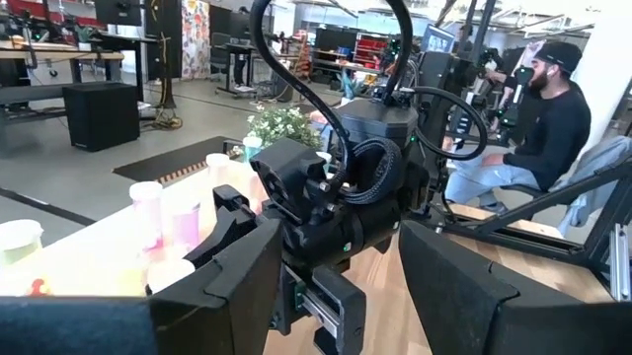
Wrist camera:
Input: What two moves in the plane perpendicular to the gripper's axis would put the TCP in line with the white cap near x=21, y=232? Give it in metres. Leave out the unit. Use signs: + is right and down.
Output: -0.211, 0.051
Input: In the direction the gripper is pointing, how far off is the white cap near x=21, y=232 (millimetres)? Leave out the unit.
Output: 92
